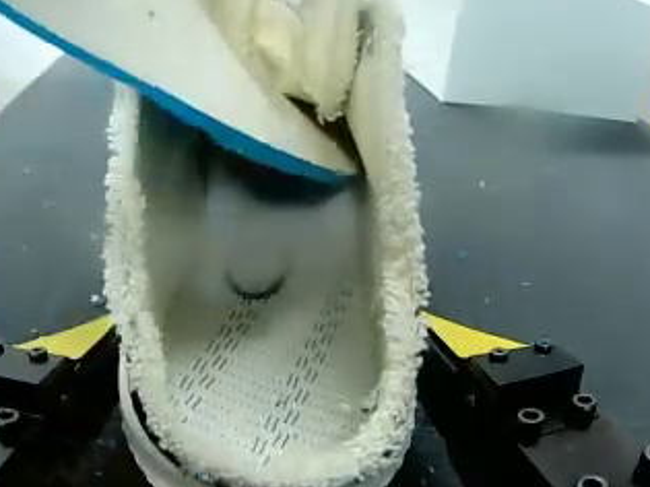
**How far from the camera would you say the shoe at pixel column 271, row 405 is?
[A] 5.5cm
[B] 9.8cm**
B

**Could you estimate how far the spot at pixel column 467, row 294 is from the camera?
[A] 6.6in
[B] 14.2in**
A

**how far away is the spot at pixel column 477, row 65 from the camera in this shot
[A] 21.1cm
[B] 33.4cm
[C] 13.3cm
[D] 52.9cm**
B

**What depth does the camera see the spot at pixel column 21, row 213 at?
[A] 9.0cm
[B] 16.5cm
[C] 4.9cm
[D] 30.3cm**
B

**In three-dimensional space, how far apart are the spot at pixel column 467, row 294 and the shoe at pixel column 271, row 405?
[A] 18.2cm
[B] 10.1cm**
B

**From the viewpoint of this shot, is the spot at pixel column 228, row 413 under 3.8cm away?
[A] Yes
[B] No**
B

